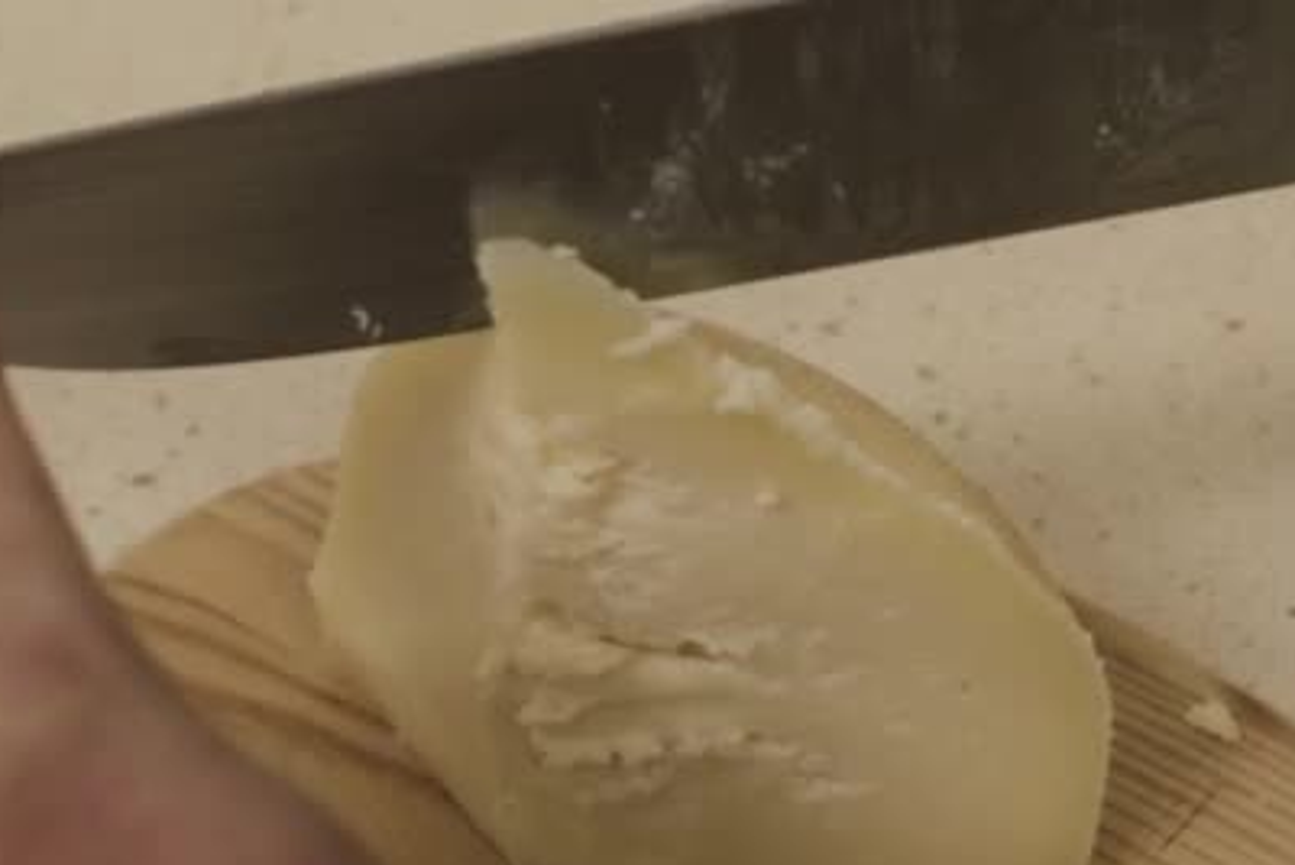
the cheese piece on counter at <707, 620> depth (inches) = 15.2
